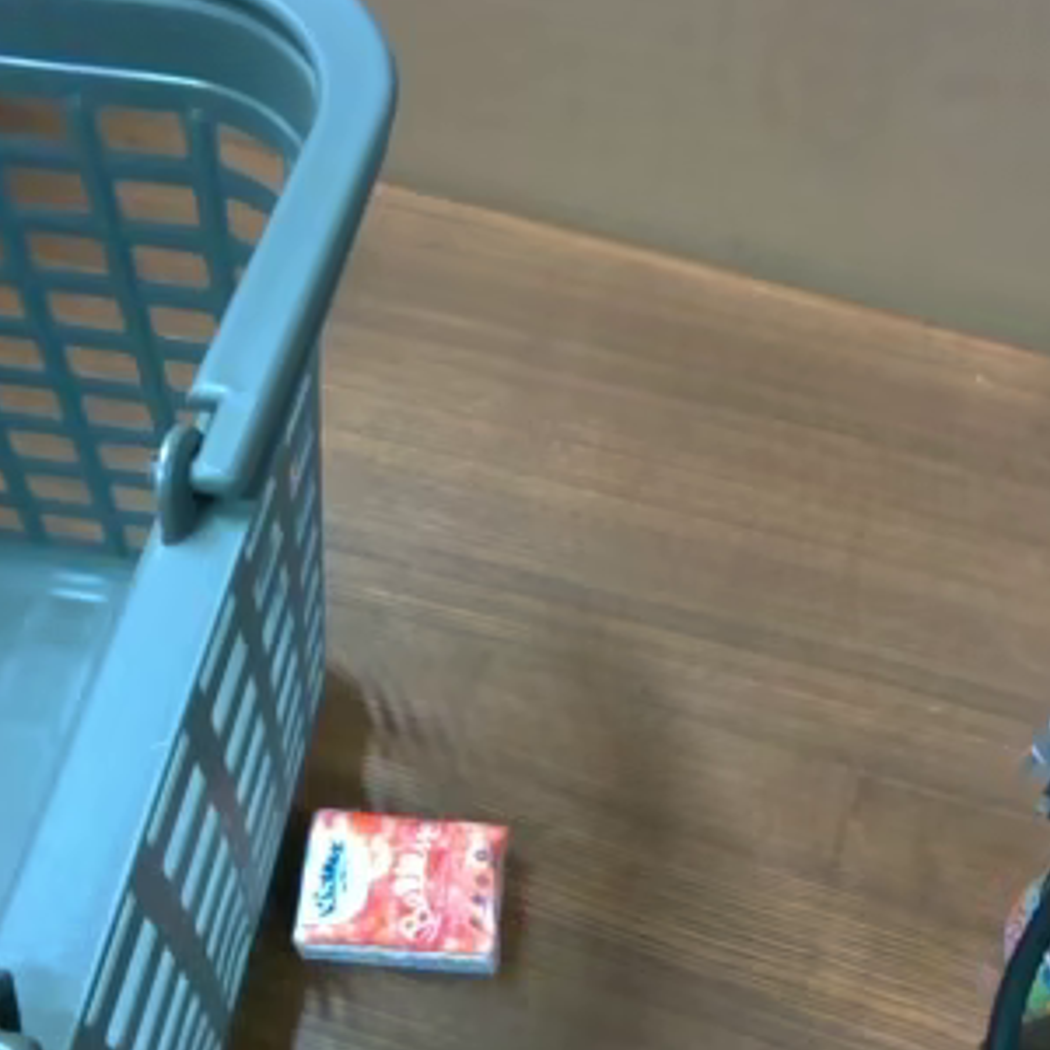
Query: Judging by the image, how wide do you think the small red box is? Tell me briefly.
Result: Just about 7.1 centimeters.
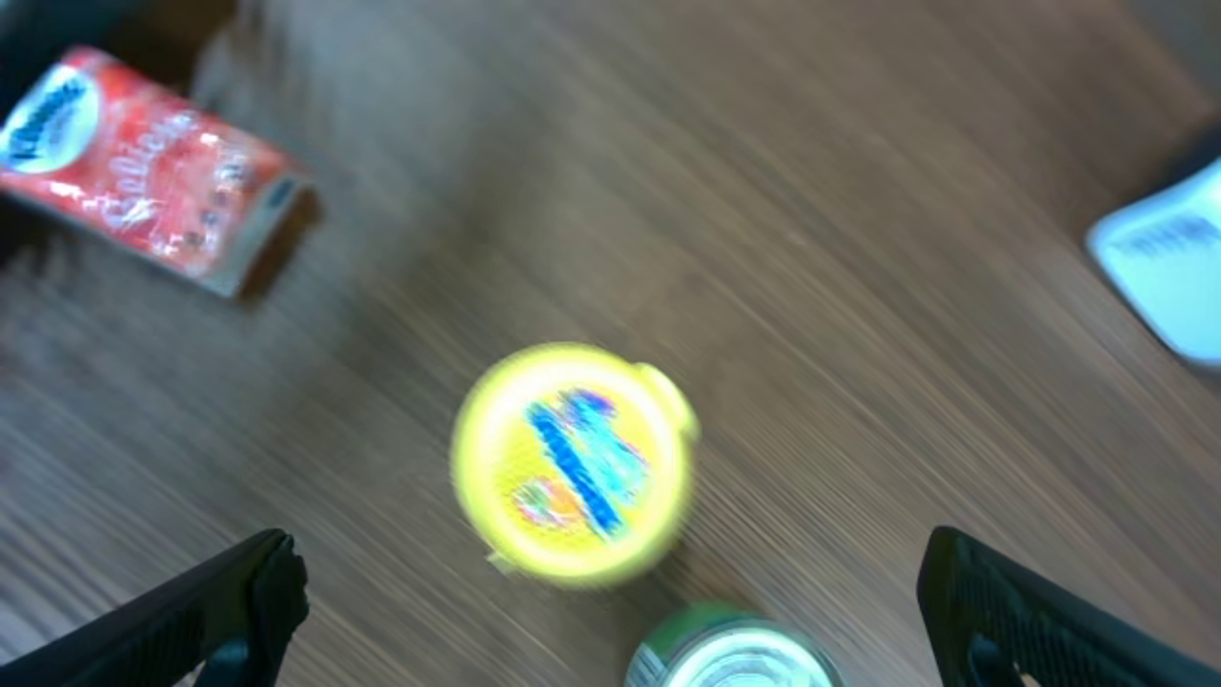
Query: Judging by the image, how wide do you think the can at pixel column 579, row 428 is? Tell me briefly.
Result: Just about 5.7 centimeters.
